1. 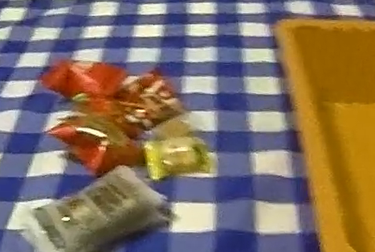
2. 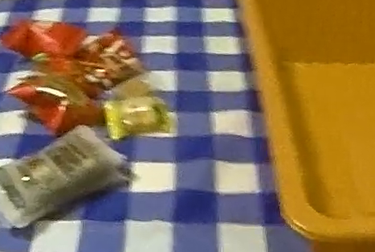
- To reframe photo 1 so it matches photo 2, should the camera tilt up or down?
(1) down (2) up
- (1) down
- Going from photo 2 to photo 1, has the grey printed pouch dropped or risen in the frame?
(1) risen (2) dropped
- (2) dropped
